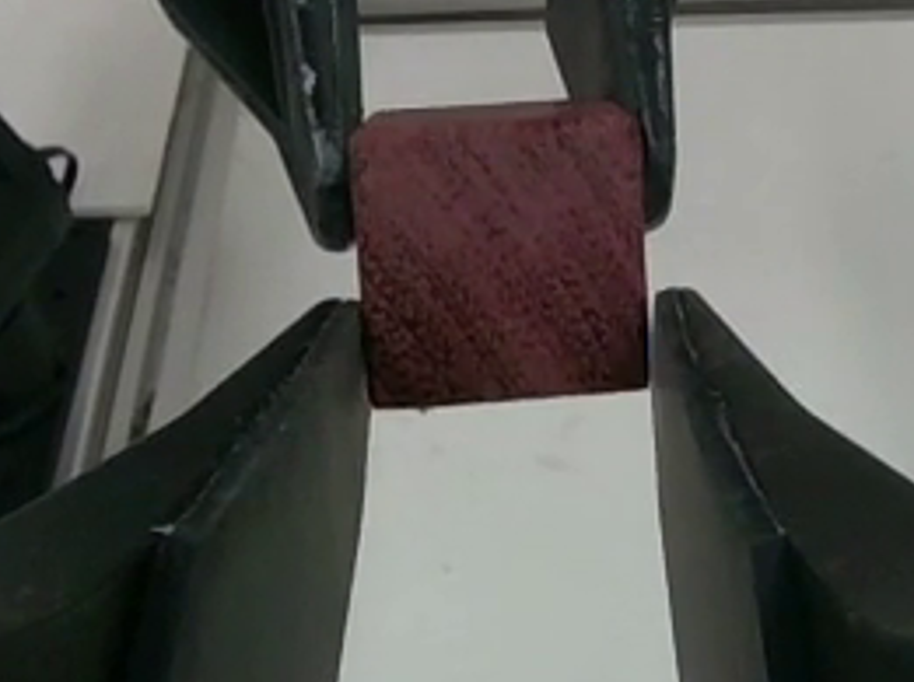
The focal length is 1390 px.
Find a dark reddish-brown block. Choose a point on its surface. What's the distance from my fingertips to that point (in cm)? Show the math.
Where the fingertips would meet: at (512, 326), depth ≈ 14.9 cm
Dark reddish-brown block: at (502, 215), depth ≈ 14.4 cm
Ahead = object depth - fingertip depth = 14.4 - 14.9 = -0.5 cm
Right of the fingertips ≈ -0.1 cm
Down from the fingertips ≈ -1.2 cm
Total distance = √(ahead² + right² + down²) = √((-0.5)² + (-0.1)² + (-1.2)²) = 1.3 cm
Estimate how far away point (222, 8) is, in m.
0.21
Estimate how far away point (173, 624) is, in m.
0.07
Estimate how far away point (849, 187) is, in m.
0.70
